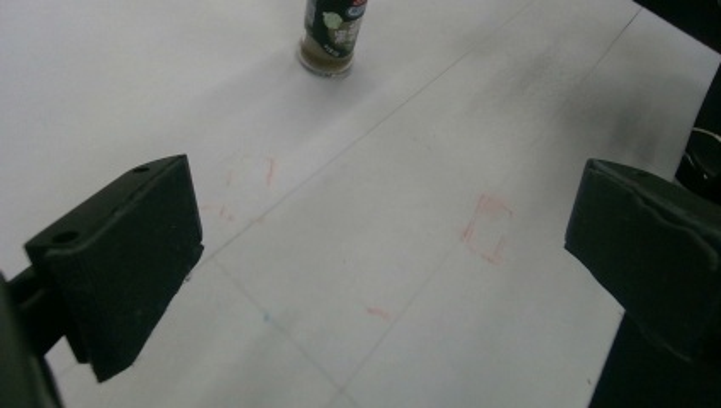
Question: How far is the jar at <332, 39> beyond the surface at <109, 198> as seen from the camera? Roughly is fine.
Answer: Depth difference is 0.17 meters.

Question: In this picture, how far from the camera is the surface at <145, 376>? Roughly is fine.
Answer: Roughly 0.16 meters from the viewpoint.

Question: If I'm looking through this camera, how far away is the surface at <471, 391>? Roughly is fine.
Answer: Maybe 0.19 meters.

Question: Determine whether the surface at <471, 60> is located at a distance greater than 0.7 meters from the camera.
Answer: Nope.

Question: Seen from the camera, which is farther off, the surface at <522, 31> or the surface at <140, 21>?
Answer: The surface at <522, 31>, it's more distant.

